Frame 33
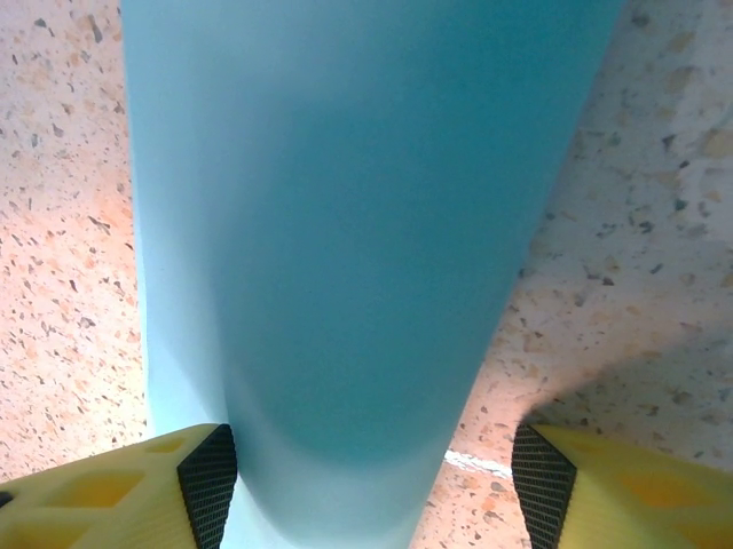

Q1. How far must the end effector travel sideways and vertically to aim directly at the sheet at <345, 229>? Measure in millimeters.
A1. 5 left, then 45 up

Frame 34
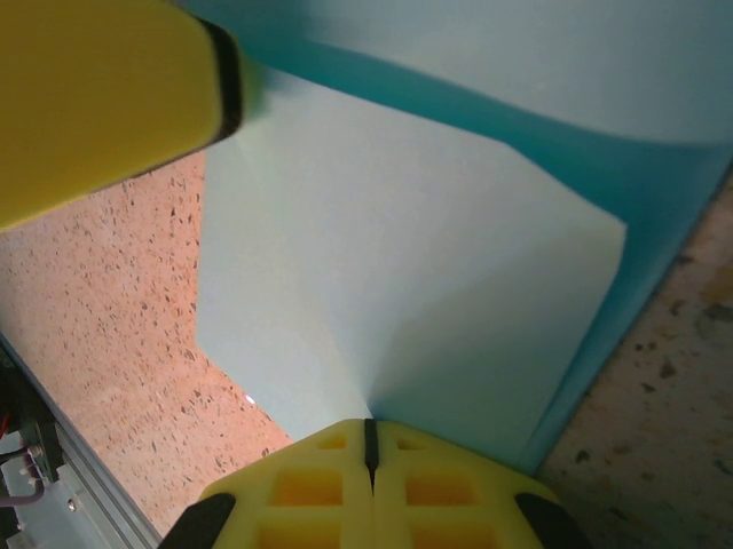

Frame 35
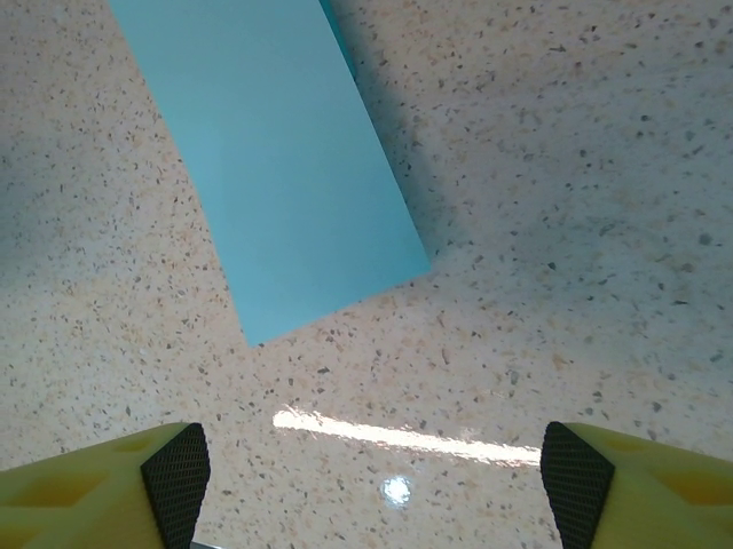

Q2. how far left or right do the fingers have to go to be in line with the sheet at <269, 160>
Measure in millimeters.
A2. 43 left

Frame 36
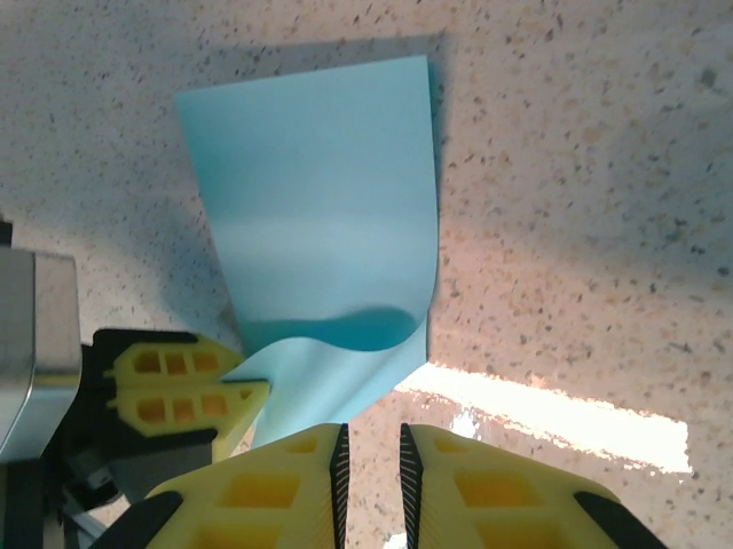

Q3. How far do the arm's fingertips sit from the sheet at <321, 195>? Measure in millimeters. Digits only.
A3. 106

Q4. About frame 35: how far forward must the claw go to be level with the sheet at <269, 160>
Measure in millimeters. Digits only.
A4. 120

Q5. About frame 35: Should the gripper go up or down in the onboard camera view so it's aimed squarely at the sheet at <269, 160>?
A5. up

